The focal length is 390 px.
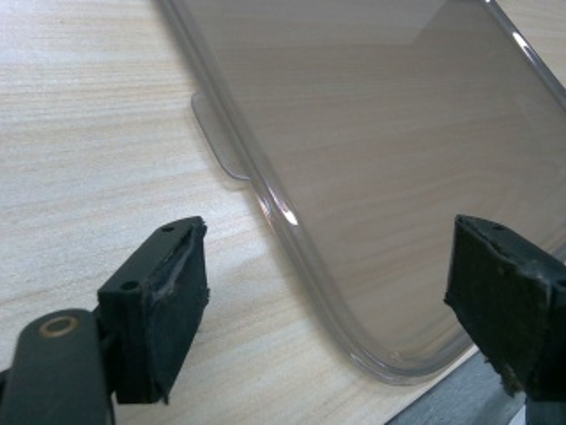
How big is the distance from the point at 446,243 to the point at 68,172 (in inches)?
6.43

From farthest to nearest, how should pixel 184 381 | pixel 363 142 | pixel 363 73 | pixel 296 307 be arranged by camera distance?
pixel 363 73 > pixel 363 142 > pixel 296 307 > pixel 184 381

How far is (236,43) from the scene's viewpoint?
7.36 inches

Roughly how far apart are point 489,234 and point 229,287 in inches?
3.29

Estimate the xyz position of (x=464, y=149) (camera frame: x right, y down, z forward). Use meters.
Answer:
(0.110, -0.038, 0.228)

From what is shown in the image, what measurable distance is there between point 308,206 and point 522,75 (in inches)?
10.60

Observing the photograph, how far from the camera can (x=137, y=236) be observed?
0.419 ft

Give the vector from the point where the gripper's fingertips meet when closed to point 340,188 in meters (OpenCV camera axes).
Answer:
(0.012, -0.018, 0.059)

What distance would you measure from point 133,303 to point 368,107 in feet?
0.577

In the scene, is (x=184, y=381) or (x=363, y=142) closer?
(x=184, y=381)

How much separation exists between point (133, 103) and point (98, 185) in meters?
0.038

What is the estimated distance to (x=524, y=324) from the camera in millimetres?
67

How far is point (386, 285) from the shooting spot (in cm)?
15.8

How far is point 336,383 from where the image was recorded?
0.132 metres

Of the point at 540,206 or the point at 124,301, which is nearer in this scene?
the point at 124,301

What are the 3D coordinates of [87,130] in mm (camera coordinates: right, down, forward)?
(-68, -29, 137)

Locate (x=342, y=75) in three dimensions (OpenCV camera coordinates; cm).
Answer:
(3.3, -7.6, 21.0)

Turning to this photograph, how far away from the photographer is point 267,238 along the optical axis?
14.6 centimetres

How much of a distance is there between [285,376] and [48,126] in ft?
0.378

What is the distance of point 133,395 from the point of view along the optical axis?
0.067 meters

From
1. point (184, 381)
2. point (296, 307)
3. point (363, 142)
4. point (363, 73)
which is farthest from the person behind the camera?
point (363, 73)

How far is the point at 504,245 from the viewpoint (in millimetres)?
75

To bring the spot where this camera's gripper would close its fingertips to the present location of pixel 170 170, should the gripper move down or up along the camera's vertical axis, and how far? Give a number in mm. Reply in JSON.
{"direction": "up", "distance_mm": 23}

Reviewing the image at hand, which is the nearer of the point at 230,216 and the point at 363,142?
the point at 230,216

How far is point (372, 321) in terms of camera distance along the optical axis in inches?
5.84

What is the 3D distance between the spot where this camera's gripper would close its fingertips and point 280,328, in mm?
41

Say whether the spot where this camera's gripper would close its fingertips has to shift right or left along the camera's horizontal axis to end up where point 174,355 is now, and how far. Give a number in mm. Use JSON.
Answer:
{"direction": "left", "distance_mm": 35}
